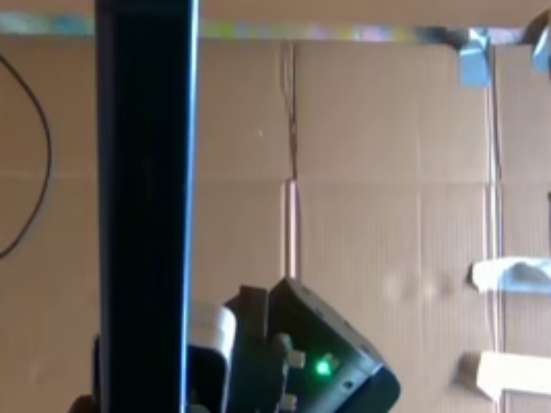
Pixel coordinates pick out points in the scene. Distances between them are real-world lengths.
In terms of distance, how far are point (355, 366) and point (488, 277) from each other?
80.0 centimetres

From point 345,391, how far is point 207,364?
114 millimetres

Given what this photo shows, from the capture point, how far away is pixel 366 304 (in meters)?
1.02

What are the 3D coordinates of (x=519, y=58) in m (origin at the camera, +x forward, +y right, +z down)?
(1.083, 0.358, -0.223)

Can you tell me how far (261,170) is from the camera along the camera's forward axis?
3.278 feet

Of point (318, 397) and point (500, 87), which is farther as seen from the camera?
point (500, 87)

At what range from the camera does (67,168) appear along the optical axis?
3.077 feet

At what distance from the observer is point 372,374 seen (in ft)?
1.00

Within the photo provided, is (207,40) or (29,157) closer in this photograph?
(29,157)

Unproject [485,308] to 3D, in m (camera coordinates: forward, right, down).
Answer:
(1.050, 0.299, 0.148)

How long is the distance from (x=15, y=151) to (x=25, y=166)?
0.084 feet

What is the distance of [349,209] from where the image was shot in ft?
3.35

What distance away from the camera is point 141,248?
0.213 feet

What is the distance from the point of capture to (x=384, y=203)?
3.388ft

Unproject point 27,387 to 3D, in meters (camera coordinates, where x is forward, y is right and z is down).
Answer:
(0.926, -0.357, 0.262)

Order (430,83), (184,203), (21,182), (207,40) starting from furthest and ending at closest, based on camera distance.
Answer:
(430,83) → (207,40) → (21,182) → (184,203)

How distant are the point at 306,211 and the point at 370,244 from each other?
0.346 ft

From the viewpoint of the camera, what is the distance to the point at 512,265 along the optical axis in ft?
3.47

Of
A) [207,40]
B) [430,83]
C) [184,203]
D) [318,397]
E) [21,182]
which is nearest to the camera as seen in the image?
[184,203]

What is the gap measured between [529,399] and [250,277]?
43.7 centimetres

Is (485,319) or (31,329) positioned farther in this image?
(485,319)

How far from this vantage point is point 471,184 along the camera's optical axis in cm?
105.9

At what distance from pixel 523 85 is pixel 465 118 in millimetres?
103
